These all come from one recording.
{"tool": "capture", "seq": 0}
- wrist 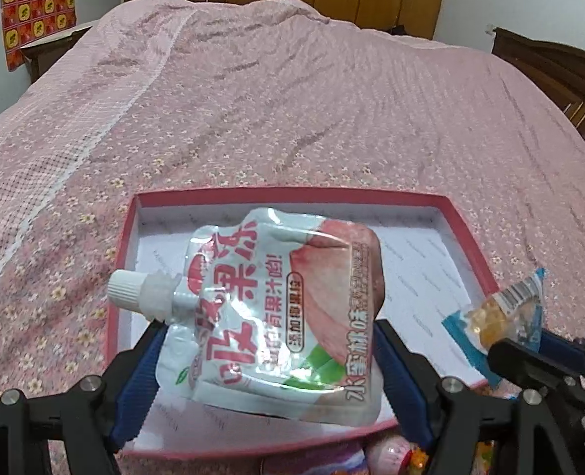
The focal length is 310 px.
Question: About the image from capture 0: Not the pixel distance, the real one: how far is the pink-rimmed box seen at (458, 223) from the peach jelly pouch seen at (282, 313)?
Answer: 233 millimetres

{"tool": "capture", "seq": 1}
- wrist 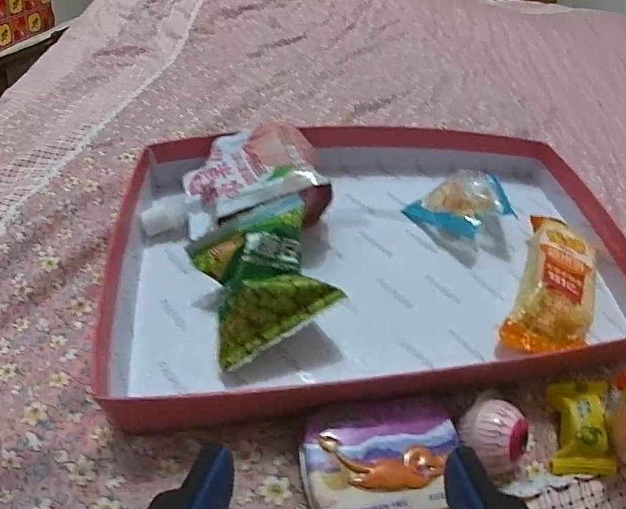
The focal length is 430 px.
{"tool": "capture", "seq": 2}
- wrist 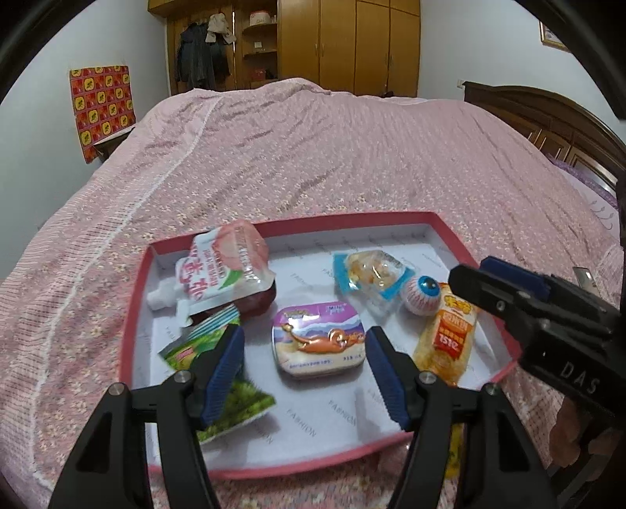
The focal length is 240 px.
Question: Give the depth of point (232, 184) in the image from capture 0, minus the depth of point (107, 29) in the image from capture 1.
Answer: -400 millimetres

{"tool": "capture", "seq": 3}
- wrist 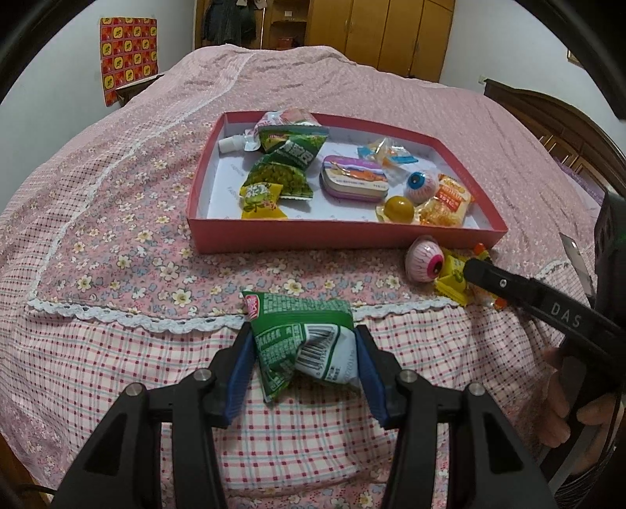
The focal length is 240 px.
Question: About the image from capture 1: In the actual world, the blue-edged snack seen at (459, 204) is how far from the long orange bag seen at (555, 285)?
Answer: 69 millimetres

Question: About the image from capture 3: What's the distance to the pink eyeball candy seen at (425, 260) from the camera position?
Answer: 147 millimetres

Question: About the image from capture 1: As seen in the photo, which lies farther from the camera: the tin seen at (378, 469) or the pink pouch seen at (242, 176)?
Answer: the pink pouch

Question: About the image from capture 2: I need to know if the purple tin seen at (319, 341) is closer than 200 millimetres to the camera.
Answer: yes

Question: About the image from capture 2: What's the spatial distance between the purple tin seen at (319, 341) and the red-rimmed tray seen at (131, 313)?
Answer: 131 millimetres

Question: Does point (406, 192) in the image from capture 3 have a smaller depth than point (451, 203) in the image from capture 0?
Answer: yes

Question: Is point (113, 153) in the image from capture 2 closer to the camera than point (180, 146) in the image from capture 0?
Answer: no

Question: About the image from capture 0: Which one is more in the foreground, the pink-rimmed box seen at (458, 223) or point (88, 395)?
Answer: point (88, 395)

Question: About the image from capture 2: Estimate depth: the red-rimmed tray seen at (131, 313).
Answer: 134 millimetres

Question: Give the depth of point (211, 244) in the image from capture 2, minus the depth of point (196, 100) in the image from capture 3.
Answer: -237 millimetres

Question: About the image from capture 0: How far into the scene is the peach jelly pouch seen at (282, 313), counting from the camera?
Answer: 93 millimetres

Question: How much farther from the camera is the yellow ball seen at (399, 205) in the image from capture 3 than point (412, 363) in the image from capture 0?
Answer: 95 millimetres

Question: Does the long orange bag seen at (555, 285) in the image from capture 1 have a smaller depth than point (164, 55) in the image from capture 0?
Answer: yes

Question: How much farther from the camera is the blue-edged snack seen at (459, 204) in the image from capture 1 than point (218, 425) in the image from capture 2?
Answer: 120 millimetres

